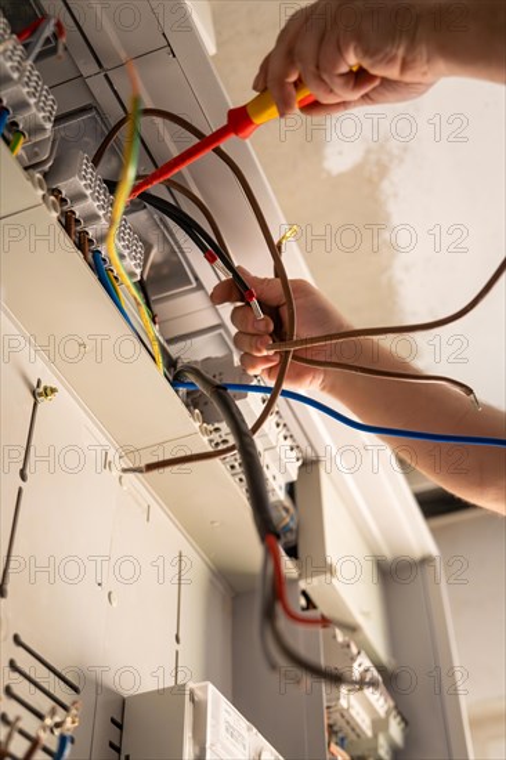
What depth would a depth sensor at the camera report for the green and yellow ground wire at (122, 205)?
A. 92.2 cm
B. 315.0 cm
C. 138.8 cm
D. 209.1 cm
A.
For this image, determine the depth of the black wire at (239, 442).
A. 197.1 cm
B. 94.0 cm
B.
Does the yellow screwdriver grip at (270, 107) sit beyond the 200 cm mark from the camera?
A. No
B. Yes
A.
